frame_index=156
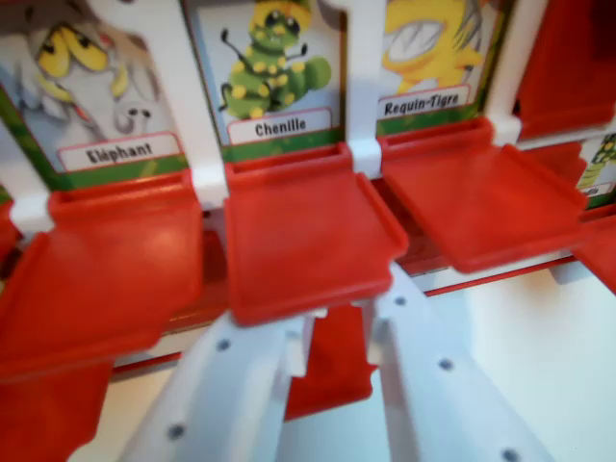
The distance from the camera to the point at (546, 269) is 124 millimeters.
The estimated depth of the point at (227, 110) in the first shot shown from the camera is 63 millimeters.
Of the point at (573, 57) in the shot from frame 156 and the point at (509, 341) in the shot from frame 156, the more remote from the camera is the point at (509, 341) in the shot from frame 156.
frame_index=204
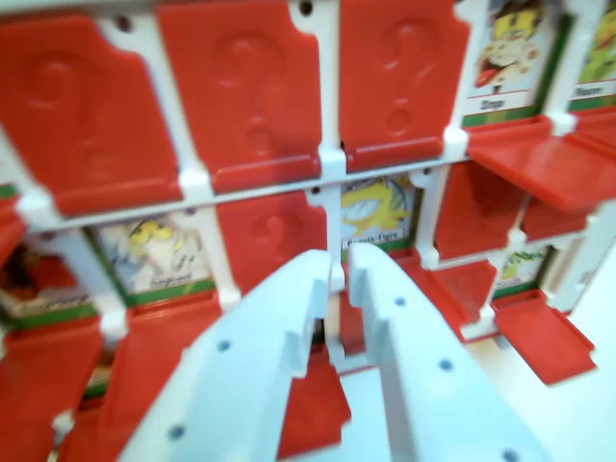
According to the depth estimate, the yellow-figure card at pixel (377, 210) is 100 millimeters from the camera.
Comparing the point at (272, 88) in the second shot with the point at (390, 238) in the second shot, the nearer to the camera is the point at (272, 88) in the second shot.
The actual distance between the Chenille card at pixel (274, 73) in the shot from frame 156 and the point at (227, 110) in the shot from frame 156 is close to 11 millimeters.
